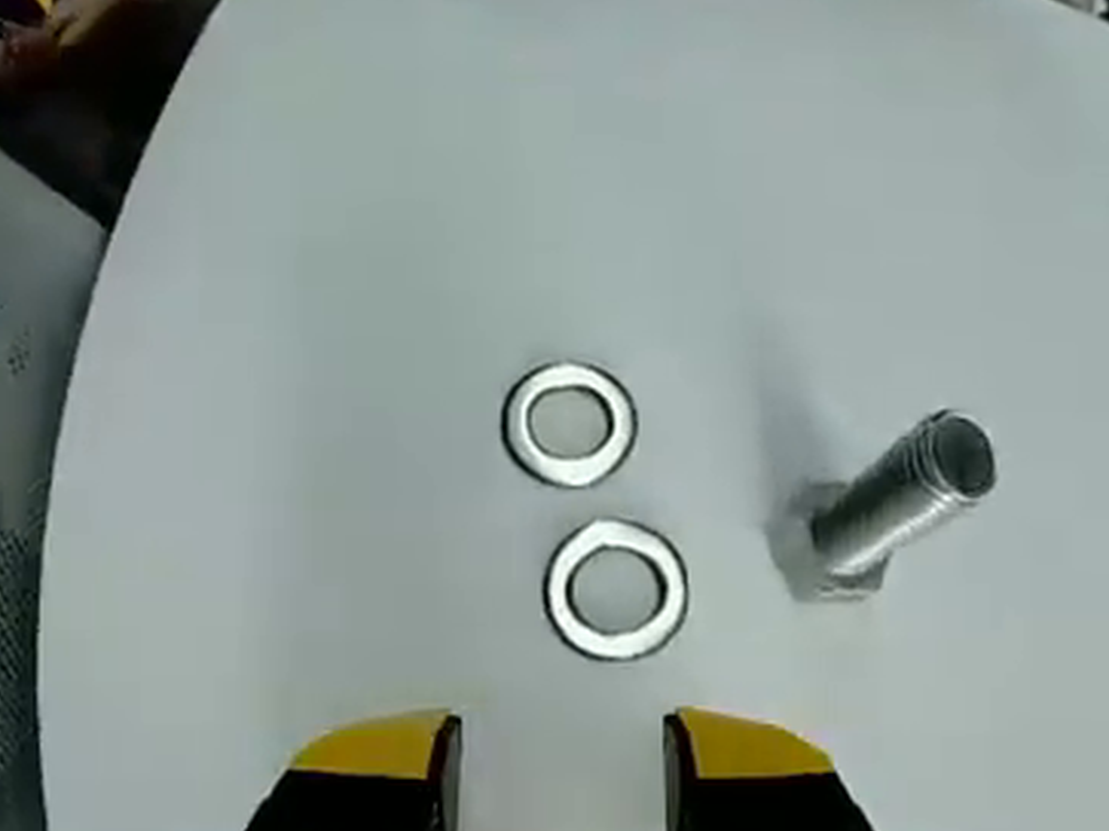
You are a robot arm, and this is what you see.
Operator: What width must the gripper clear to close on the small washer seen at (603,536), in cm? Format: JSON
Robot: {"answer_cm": 3.5}
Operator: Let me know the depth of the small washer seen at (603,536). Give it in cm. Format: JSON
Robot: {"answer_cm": 16.3}
